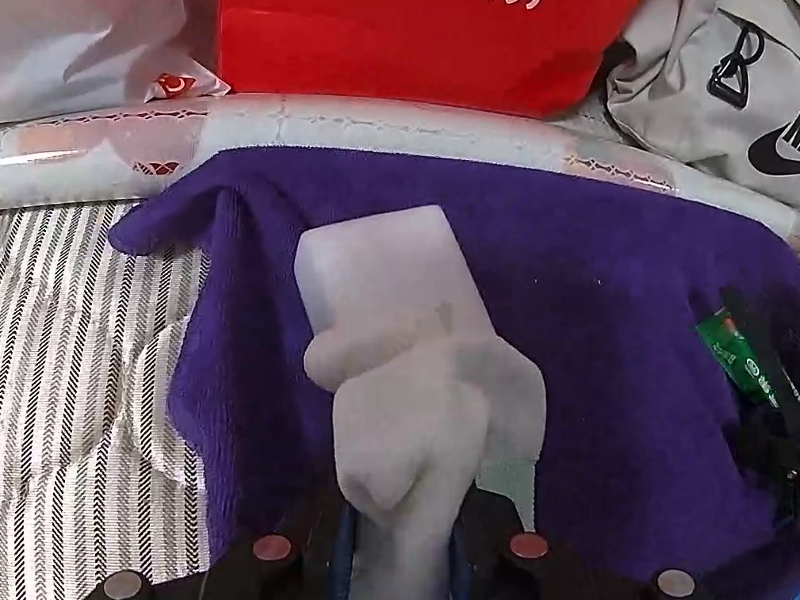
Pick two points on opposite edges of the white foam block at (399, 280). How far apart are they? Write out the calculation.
True size ≈ 5.4 cm
Edges: (301, 298), (467, 268)
Size in pixels = √((467 − 301)² + (298 − 268)²) = 169 px
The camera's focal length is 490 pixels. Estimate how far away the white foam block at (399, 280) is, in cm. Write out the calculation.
Depth = focal length × true size / size in pixels = 490 × 5.4 / 169 = 15.7 cm
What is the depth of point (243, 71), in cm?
22.7
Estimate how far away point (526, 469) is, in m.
0.134
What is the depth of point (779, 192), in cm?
29.1
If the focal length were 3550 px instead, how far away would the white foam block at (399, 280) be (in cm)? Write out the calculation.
Depth = focal length × true size / size in pixels = 3550 × 5.4 / 169 = 113.4 cm
